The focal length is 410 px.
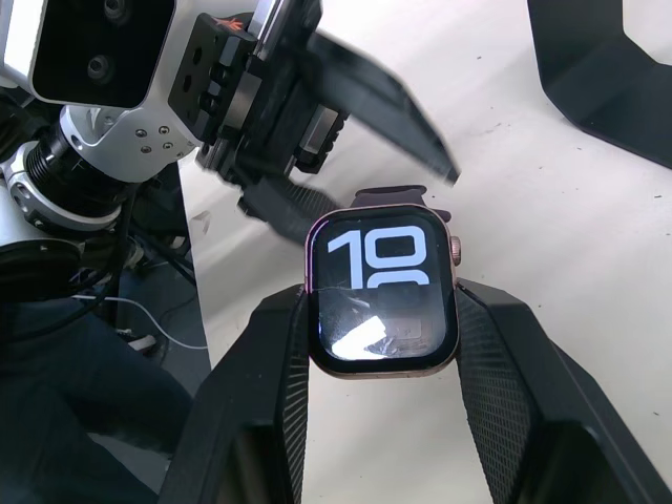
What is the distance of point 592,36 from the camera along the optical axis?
20.4cm

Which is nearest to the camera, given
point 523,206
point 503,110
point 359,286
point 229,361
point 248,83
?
point 229,361

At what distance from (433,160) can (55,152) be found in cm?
19.9

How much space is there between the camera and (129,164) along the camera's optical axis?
217 mm

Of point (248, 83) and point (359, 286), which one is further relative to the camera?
point (248, 83)

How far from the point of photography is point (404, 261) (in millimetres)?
95

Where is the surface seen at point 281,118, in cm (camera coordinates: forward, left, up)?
(13.9, 1.8, 4.5)

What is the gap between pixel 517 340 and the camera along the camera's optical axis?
0.070 metres

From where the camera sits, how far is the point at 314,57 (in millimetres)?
129

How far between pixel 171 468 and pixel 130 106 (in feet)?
0.369

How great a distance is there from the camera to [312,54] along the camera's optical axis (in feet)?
0.424

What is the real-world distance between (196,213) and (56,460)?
419 millimetres

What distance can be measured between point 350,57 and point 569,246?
0.125 m

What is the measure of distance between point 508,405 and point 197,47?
0.135m

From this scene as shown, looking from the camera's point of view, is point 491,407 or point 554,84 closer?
point 491,407

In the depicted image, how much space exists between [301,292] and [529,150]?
185 mm

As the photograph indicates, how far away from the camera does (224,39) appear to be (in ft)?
0.409

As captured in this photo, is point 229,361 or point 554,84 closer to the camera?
point 229,361

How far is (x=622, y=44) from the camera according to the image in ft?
0.684

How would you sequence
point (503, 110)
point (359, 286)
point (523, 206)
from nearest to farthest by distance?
point (359, 286), point (523, 206), point (503, 110)

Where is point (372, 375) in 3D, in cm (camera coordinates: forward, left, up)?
(9.0, -0.8, -2.7)

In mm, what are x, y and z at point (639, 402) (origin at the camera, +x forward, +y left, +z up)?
(135, -100, -50)

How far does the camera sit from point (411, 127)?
11.5 cm
